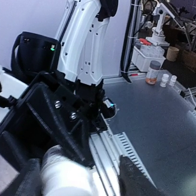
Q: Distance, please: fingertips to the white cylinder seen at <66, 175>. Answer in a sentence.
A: The distance from the fingertips to the white cylinder seen at <66, 175> is 1.5 cm.
